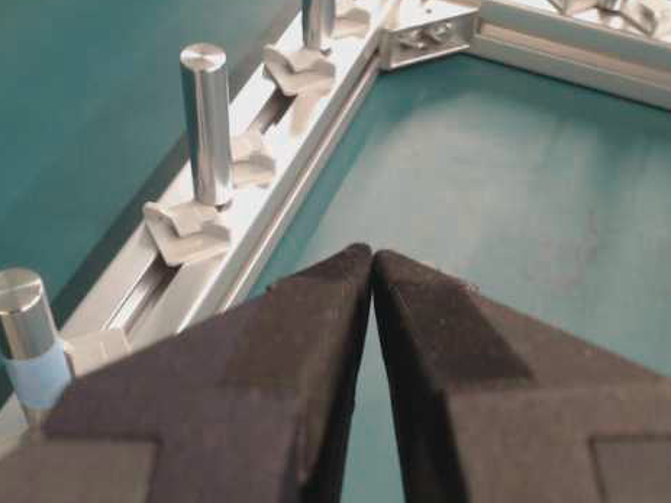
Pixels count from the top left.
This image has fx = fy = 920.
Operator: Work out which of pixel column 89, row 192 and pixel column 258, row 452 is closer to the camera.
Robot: Pixel column 258, row 452 is closest.
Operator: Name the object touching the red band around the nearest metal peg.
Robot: The band is light blue, not red; a pale clip is beside it
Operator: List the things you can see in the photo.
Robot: Metal pegs, aluminium rails, pale brackets, dark gripper fingers, teal surface
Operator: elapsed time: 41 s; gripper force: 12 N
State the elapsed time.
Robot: 41 s
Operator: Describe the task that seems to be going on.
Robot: Possibly assembling or handling parts on a pegged frame
